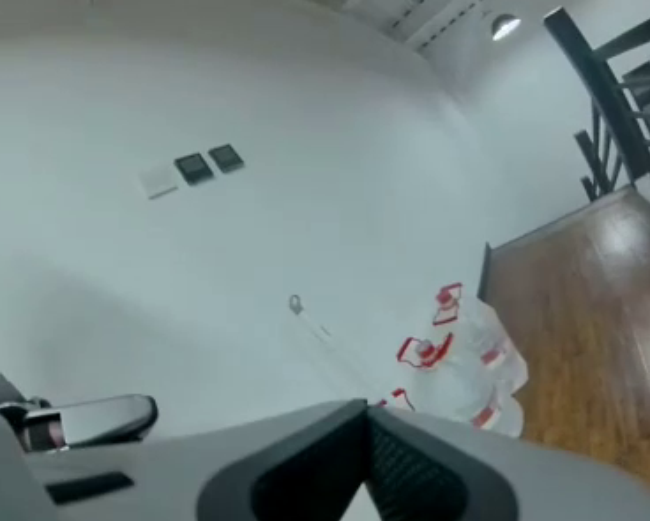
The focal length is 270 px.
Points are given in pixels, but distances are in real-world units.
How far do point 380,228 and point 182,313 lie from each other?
84.9 centimetres

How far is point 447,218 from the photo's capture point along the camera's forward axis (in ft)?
5.43

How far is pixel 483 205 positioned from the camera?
2.32 metres

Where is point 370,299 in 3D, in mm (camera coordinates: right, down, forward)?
(162, 143, 960)

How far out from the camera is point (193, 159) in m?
0.76

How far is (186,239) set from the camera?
2.218 ft

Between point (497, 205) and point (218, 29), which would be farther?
point (497, 205)

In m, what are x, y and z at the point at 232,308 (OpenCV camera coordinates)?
(-0.239, 0.121, 0.677)

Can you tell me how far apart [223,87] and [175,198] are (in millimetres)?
565

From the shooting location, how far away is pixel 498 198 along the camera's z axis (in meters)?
2.93

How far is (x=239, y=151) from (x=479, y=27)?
482.1 cm

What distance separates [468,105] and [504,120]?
2.172 feet

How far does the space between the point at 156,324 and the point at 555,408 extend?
1.26 meters

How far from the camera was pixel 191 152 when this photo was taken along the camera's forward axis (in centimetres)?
76.8

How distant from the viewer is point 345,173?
3.823ft

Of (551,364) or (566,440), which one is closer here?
(566,440)

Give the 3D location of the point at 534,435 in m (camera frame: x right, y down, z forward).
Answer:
(0.704, 0.623, 0.656)

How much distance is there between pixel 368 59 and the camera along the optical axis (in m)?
2.05

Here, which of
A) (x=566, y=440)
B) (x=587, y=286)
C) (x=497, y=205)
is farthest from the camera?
(x=497, y=205)

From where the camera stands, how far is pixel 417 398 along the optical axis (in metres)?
0.74

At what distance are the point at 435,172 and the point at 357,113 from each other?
777mm

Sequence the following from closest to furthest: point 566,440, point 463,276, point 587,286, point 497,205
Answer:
point 566,440 → point 587,286 → point 463,276 → point 497,205
